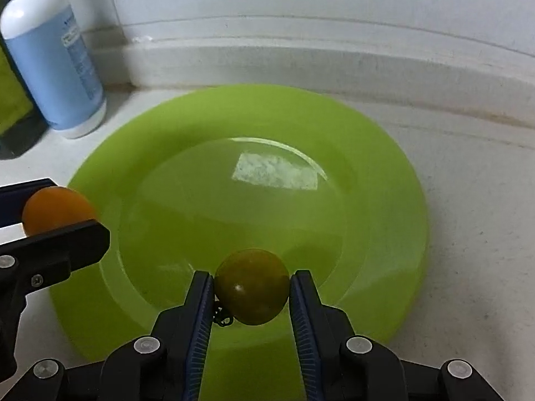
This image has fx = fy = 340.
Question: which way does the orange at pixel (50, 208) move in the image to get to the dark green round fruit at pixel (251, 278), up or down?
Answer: down

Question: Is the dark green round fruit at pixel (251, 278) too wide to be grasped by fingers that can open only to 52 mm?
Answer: nope

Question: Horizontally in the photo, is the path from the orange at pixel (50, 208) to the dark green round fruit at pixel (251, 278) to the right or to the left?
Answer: right

